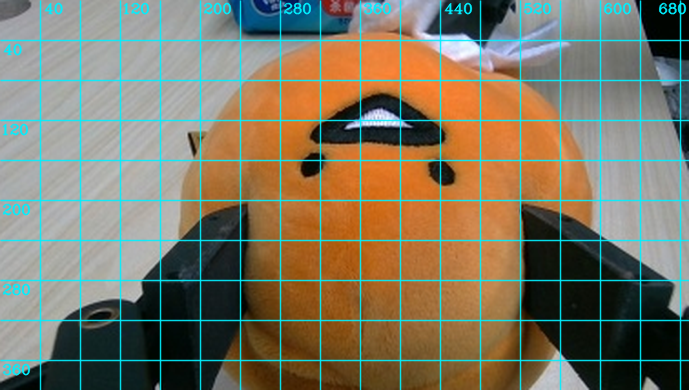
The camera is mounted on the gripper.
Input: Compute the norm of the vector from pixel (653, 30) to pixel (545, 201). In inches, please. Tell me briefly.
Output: The 3D distance between pixel (653, 30) and pixel (545, 201) comes to 60.2 inches.
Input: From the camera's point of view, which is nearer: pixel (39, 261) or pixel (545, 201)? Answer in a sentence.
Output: For pixel (39, 261) versus pixel (545, 201), closer to the camera is pixel (545, 201).
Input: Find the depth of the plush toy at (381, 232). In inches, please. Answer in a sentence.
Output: The distance between the lens and the plush toy at (381, 232) is 2.8 inches.
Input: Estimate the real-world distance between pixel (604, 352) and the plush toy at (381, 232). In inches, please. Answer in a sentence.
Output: The distance of pixel (604, 352) from the plush toy at (381, 232) is about 1.7 inches.
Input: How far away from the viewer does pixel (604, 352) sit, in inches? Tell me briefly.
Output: Along the camera's viewing axis, pixel (604, 352) is 2.5 inches out.
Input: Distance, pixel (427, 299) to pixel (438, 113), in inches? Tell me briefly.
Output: distance from pixel (427, 299) to pixel (438, 113) is roughly 1.5 inches
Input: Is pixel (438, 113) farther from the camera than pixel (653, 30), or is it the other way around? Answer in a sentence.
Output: Ranking pixel (438, 113) and pixel (653, 30) by depth, the farther comes out as pixel (653, 30).
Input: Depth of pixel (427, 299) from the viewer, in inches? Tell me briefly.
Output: Pixel (427, 299) is at a depth of 2.8 inches.
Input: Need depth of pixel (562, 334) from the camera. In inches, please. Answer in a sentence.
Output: The distance from the camera to pixel (562, 334) comes out to 2.9 inches.
